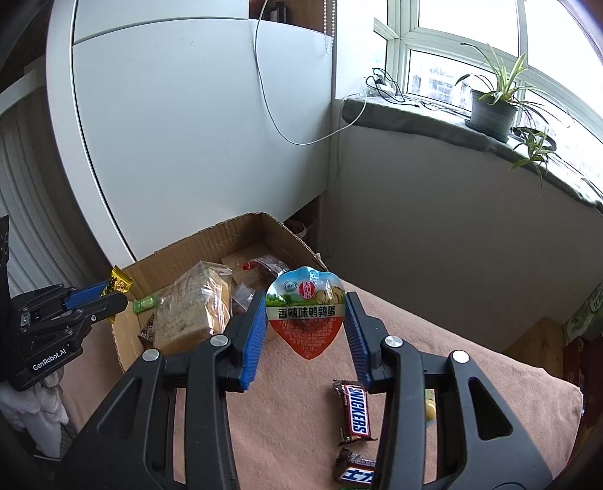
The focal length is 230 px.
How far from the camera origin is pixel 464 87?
0.823m

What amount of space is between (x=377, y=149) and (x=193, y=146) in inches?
19.11

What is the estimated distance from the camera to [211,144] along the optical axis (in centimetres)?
36.2

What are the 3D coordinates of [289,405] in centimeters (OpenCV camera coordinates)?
(-1.4, 17.4, 19.5)

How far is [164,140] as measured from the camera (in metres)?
0.284

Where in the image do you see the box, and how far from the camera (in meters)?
(177, 260), 0.303 meters

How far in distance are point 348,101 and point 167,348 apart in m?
0.684

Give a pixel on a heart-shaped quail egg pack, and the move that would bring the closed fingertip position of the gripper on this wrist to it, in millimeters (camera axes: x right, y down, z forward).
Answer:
[306, 313], offset (1, 0, -20)

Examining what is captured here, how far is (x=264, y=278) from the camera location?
301 millimetres

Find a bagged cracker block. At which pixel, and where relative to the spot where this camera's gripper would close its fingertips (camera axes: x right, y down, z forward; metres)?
[189,313], offset (-0.110, 0.035, 0.065)

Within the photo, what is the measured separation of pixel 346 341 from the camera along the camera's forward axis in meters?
0.253

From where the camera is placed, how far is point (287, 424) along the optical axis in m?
0.178

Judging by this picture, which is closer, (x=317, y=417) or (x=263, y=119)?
(x=317, y=417)

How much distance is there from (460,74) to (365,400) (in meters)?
1.442

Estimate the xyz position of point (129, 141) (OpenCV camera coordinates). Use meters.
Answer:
(-0.242, -0.135, 0.234)

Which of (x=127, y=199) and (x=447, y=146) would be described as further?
(x=447, y=146)

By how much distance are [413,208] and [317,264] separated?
1.577 feet

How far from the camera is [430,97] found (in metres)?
0.978

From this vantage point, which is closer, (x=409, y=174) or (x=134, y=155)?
(x=134, y=155)

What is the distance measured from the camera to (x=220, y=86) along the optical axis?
0.316m
